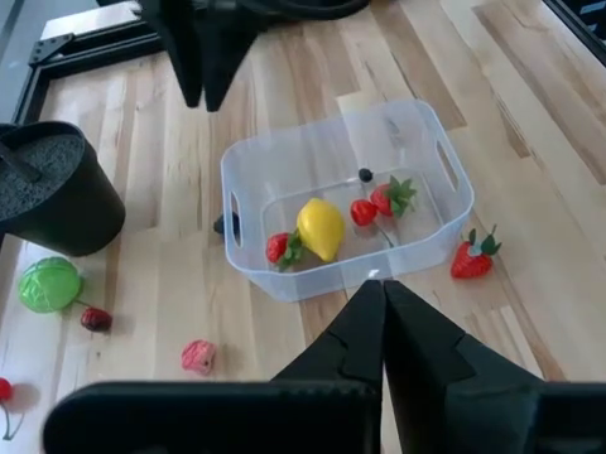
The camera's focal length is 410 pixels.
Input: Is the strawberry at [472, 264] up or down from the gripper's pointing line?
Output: The gripper should go down.
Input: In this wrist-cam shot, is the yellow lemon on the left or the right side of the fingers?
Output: I'm going with left.
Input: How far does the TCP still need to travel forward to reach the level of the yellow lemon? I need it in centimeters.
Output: 24.3 cm or so.
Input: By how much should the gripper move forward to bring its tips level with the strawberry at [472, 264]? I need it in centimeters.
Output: 21.9 cm forward.
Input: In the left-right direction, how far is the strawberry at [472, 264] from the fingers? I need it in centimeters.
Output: Best guess: 9.1 cm to the right.
